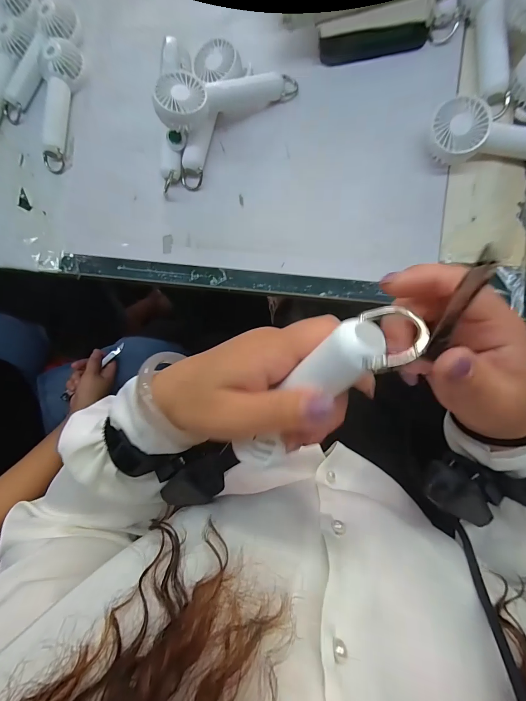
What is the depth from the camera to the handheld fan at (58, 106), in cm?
39.9
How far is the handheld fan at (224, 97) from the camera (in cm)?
35.4
